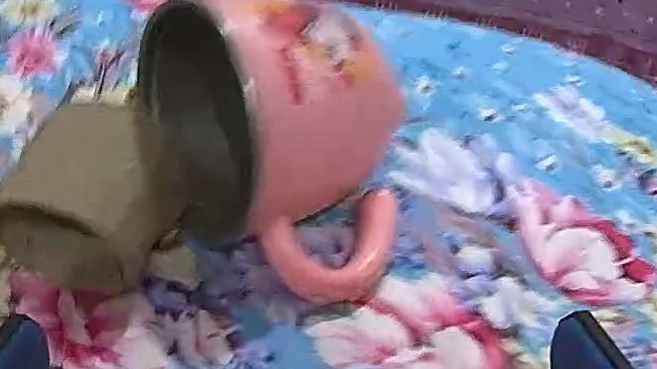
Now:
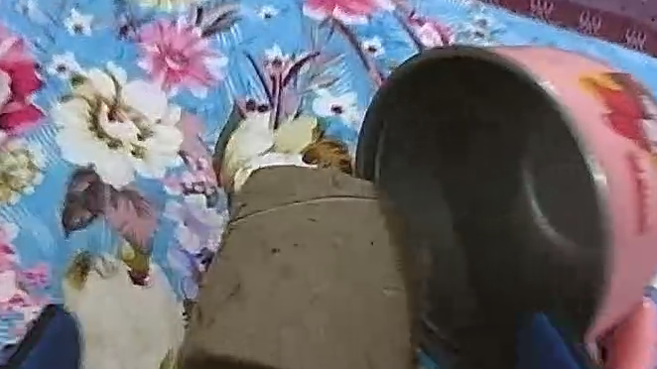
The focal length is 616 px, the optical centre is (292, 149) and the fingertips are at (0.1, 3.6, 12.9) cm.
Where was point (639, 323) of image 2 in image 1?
[372, 208]
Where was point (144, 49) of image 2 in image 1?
[10, 53]
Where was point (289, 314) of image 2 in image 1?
[53, 178]
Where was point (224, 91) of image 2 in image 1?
[64, 75]
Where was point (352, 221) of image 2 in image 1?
[108, 124]
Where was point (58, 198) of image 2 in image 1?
out of view
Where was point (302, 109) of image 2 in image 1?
[120, 81]
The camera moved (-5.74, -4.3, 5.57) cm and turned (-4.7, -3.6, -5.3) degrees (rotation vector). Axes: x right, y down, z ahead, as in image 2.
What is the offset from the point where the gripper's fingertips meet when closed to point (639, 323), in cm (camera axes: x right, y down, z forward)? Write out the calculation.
Same point in image 1: (372, 208)
Lens distortion: too large to triangulate
Depth by eye ≈ 14.7 cm
Right of the camera ≈ 9.7 cm
Down from the camera ≈ 4.9 cm
Offset = (right, down, depth) − fingertips = (9.7, 4.9, 14.7) − (0.1, 3.6, 12.9) = (9.6, 1.3, 1.8) cm
Between the fingers? no
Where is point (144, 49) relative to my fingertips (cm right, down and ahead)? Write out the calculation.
Same point in image 1: (10, 53)
Lens distortion: too large to triangulate
Depth by eye ≈ 21.5 cm
Right of the camera ≈ -5.3 cm
Down from the camera ≈ -3.6 cm
Offset = (right, down, depth) − fingertips = (-5.3, -3.6, 21.5) − (0.1, 3.6, 12.9) = (-5.4, -7.2, 8.6) cm
Between the fingers? no
